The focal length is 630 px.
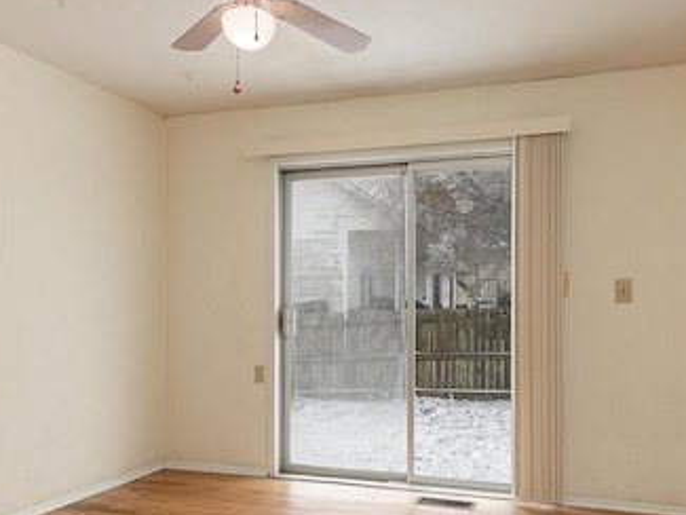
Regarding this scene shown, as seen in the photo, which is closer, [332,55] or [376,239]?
[332,55]

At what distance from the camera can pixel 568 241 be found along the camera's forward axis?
143 inches

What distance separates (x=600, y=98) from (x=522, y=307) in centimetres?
131

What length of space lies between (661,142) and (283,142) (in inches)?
92.4

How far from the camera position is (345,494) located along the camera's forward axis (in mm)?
3813

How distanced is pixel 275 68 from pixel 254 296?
5.07 ft

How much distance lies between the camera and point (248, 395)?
14.4 feet

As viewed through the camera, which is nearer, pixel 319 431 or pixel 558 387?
pixel 558 387

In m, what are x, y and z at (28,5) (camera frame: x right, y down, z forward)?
(-1.41, -1.13, 3.09)

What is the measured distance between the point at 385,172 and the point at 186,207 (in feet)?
4.86

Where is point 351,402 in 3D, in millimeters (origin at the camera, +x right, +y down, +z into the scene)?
(69, 993, 4258)

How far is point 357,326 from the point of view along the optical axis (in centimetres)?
428

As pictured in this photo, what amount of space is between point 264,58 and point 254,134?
0.97 meters

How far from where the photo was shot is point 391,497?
374cm

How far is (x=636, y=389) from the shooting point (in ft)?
11.3

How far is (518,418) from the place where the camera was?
3583mm

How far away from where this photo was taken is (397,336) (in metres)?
4.14

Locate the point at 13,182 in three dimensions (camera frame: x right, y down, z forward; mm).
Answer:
(-1756, -392, 3622)

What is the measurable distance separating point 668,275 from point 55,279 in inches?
139

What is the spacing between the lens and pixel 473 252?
3.95m

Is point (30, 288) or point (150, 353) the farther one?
point (150, 353)
